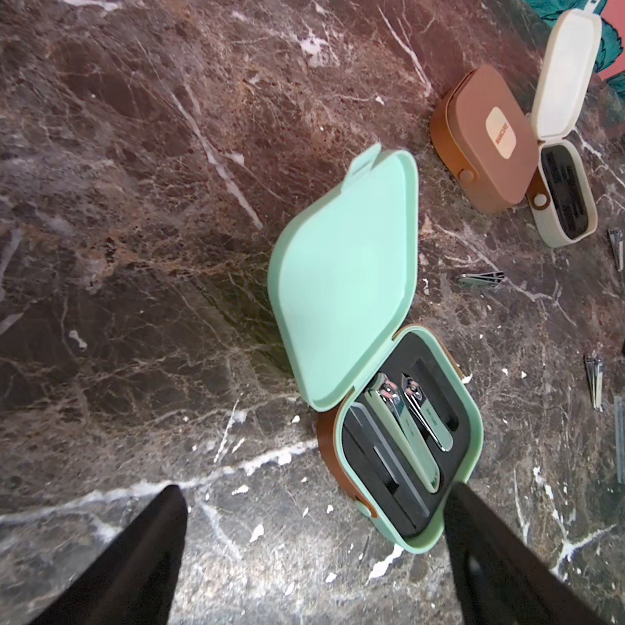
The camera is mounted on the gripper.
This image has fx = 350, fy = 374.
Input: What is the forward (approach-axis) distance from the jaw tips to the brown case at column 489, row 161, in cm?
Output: Around 26.0cm to go.
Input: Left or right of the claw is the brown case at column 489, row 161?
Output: Easy: right.
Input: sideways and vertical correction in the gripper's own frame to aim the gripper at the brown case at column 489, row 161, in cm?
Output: It's 15.4cm right and 5.4cm up.
